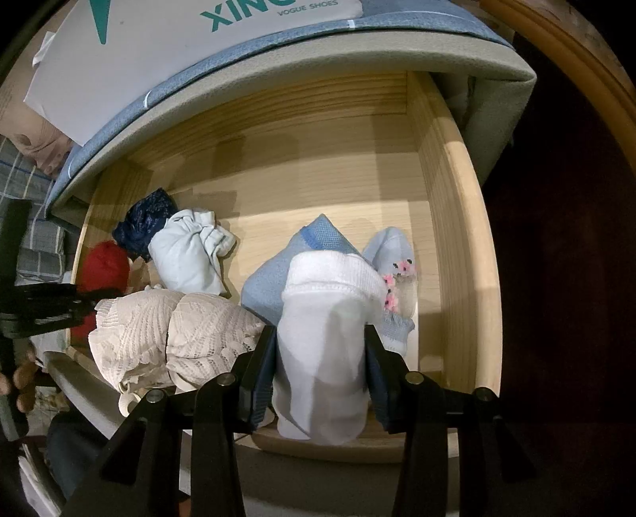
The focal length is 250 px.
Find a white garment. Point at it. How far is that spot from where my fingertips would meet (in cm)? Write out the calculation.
Where the fingertips would meet: at (318, 336), depth ~ 12.9 cm
White garment: at (332, 293), depth ~ 11.4 cm
Ahead = object depth - fingertip depth = 11.4 - 12.9 = -1.5 cm
Right of the fingertips ~ 0.6 cm
Down from the fingertips ~ -2.5 cm
Distance = sqrt(ahead**2 + right**2 + down**2) = sqrt((-1.5)**2 + 0.6**2 + (-2.5)**2) = 3.0 cm
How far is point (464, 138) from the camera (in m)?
0.135
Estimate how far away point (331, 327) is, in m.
0.106
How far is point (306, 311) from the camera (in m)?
0.110
